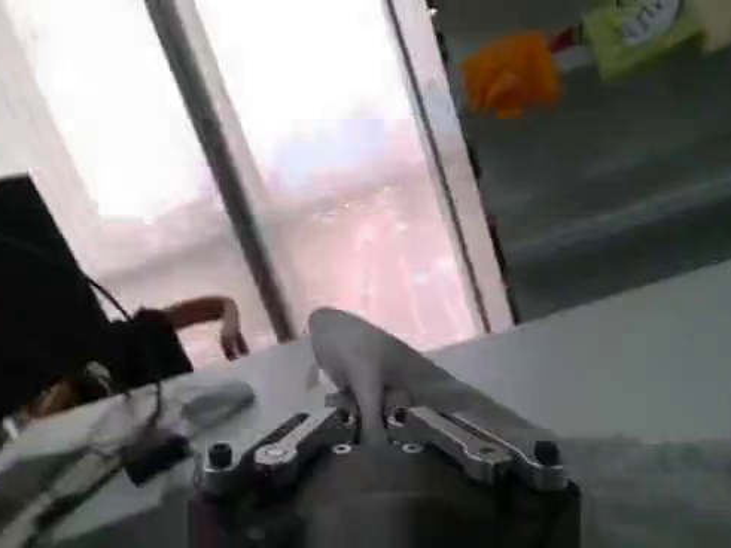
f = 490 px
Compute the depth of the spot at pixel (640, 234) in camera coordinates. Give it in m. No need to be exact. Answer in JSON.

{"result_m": 1.5}

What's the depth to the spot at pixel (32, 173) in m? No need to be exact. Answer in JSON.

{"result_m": 1.7}

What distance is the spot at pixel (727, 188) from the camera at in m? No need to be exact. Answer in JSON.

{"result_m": 1.1}

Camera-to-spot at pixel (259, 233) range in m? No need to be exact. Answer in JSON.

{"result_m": 1.7}

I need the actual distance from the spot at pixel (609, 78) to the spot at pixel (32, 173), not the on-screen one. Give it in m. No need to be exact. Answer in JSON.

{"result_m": 1.8}

